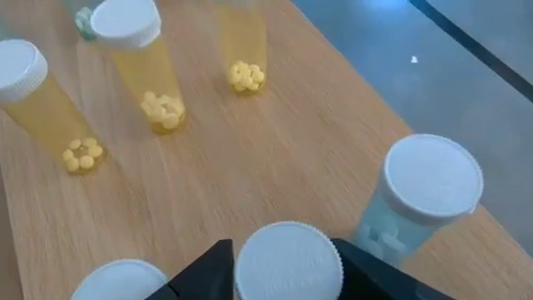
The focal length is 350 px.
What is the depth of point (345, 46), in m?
1.645
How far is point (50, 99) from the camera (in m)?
0.136
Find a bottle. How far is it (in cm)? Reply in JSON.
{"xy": [125, 20], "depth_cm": 13.3}
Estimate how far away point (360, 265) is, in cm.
8.4
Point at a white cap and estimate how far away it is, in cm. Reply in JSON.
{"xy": [6, 70], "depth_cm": 12.4}
